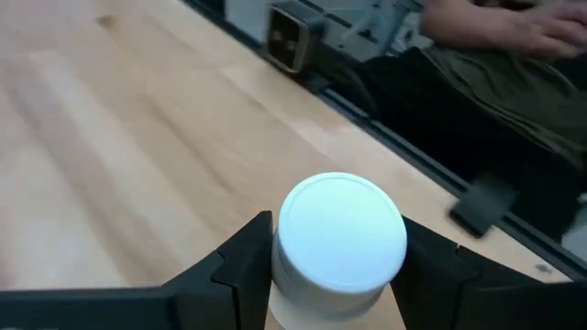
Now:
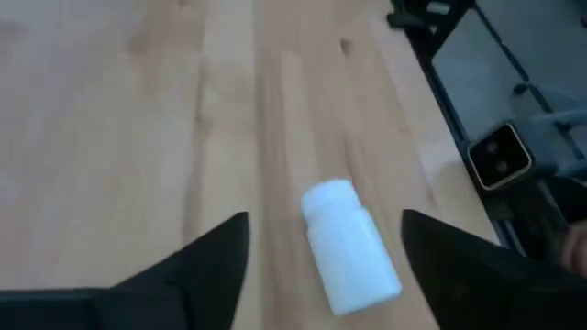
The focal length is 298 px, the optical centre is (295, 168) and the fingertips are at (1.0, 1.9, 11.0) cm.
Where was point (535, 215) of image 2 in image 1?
[339, 70]
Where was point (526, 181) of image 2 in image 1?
[316, 44]
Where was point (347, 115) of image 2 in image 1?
[139, 79]
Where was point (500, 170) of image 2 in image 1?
[291, 48]
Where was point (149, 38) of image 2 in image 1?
out of view
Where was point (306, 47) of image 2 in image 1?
[60, 39]
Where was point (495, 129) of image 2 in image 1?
[270, 19]
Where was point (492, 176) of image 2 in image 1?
[292, 58]
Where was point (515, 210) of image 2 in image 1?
[327, 76]
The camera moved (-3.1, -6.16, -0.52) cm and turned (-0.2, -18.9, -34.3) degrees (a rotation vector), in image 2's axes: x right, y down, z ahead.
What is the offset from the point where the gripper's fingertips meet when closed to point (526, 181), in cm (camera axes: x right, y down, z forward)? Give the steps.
Match in image 1: (316, 44)
Lens distortion: small
Corrected for the turn = (316, 44) rotated by (0.2, 18.9, 34.3) degrees = (494, 96)
Parallax in y = 96 - 181 = -85 px
Pixels from centre = 96 - 168 = -72 px
Depth = (focal length * move down - pixels from centre * move ahead) / parallax = (298 * (-6.16) - (-72) * (-0.52)) / (-85) = (-1835.68 - 37.44) / (-85) = -1873.12 / (-85) = 22.0 cm
Right of the camera ~ 17.3 cm
Down from the camera ~ 1.0 cm
Offset = (right, down, depth) - fingertips = (17.3, 1.0, 22.0) - (1.0, 1.9, 11.0) = (16.3, -0.9, 11.0) cm
Between the fingers? no
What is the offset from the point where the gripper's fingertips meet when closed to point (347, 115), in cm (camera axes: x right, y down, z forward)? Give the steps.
Match in image 1: (139, 79)
Lens distortion: small
Corrected for the turn = (139, 79) rotated by (0.2, 18.9, 34.3) degrees = (313, 45)
Parallax in y = 45 - 115 = -70 px
Pixels from centre = 45 - 168 = -123 px
Depth = (focal length * move down - pixels from centre * move ahead) / parallax = (298 * (-6.16) - (-123) * (-0.52)) / (-70) = (-1835.68 - 63.96) / (-70) = -1899.64 / (-70) = 27.1 cm
Right of the camera = (x - centre x) * depth / focal length = (347 - 295) * 27.1 / 298 = 4.7 cm
Down from the camera = (y - centre y) * depth / focal length = (115 - 168) * 27.1 / 298 = -4.8 cm
Offset = (right, down, depth) - fingertips = (4.7, -4.8, 27.1) - (1.0, 1.9, 11.0) = (3.7, -6.7, 16.1) cm
Between the fingers? no
